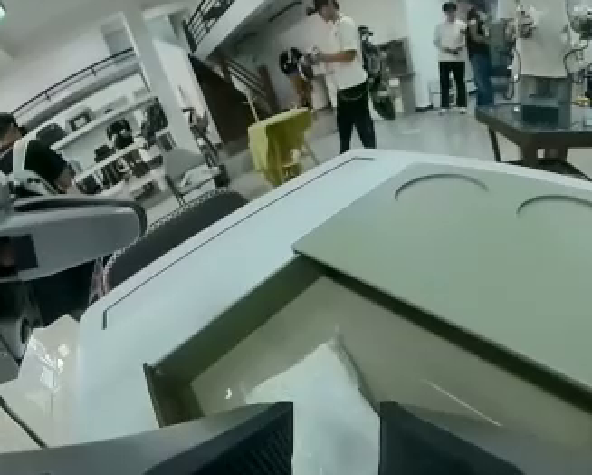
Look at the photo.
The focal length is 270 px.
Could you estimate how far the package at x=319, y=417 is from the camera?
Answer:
Somewhere near 0.13 metres.
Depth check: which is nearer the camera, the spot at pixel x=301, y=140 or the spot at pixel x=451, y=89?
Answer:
The spot at pixel x=301, y=140 is closest.
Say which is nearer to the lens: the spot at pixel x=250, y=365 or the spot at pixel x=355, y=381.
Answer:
The spot at pixel x=355, y=381, I think.
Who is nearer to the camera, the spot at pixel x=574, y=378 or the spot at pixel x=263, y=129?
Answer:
The spot at pixel x=574, y=378 is closest.
